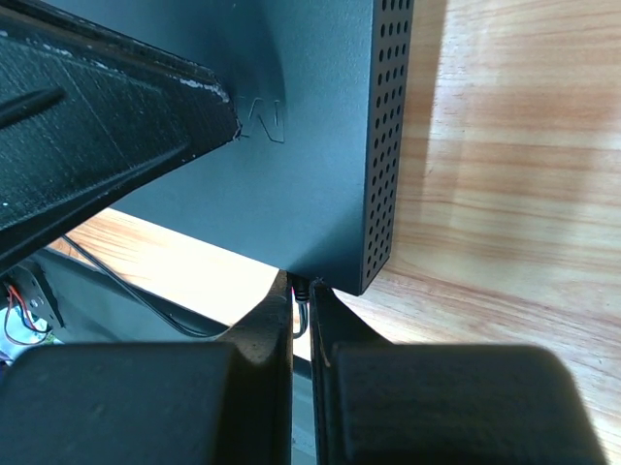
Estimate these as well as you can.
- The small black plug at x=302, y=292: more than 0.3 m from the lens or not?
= no
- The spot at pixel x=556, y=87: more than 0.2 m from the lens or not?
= no
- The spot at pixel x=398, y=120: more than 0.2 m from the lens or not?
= no
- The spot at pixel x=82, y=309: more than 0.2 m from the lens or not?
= yes
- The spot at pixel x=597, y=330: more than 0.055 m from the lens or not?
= yes
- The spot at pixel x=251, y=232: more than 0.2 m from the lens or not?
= no
